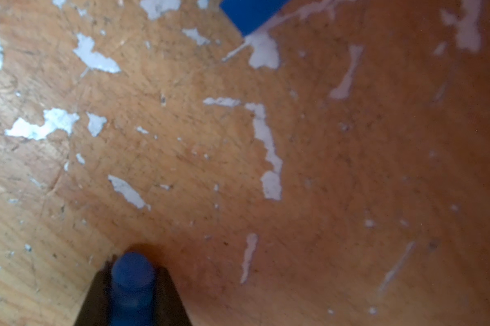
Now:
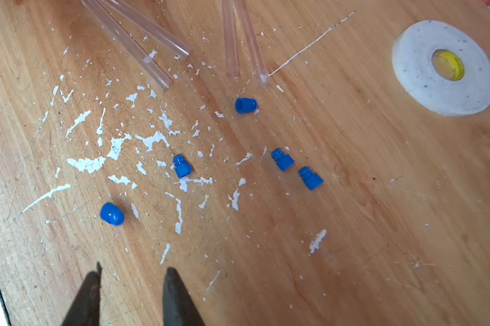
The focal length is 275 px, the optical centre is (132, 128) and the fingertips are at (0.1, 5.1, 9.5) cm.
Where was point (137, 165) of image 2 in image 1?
[78, 49]
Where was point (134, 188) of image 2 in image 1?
[99, 130]
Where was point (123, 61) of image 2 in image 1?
out of view
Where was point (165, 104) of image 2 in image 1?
out of view
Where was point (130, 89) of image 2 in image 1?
out of view
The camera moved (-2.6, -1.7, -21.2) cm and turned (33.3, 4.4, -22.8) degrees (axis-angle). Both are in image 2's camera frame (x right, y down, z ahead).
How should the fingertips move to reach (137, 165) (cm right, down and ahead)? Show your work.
Match in image 1: (78, 49)
Lens distortion: small
Corrected for the turn = (78, 49) rotated by (-33.3, -4.4, 22.8) degrees = (60, 190)
Disparity in x = 60 - 137 = -77 px
Pixels from centre = 60 - 132 = -72 px
Depth = (focal length · move right - pixels from centre · move ahead) / disparity = (275 · (-2.6) - (-72) · (-21.2)) / (-77) = (-715 - 1526.4) / (-77) = -2241.4 / (-77) = 29.1 cm
Right of the camera ≈ 0.5 cm
Down from the camera ≈ 3.6 cm
Offset = (right, down, depth) - fingertips = (0.5, 3.6, 29.1) - (0.1, 5.1, 9.5) = (0.4, -1.5, 19.6) cm
Between the fingers? no
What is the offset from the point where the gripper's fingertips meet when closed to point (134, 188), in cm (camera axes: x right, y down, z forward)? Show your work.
Match in image 1: (99, 130)
Lens distortion: small
Corrected for the turn = (99, 130) rotated by (-33.3, -4.4, 22.8) degrees = (35, 285)
Disparity in x = 35 - 134 = -99 px
Pixels from centre = 35 - 132 = -97 px
Depth = (focal length · move right - pixels from centre · move ahead) / disparity = (275 · (-2.6) - (-97) · (-21.2)) / (-99) = (-715 - 2056.4) / (-99) = -2771.4 / (-99) = 28.0 cm
Right of the camera ≈ 0.2 cm
Down from the camera ≈ 5.7 cm
Offset = (right, down, depth) - fingertips = (0.2, 5.7, 28.0) - (0.1, 5.1, 9.5) = (0.1, 0.6, 18.5) cm
Between the fingers? no
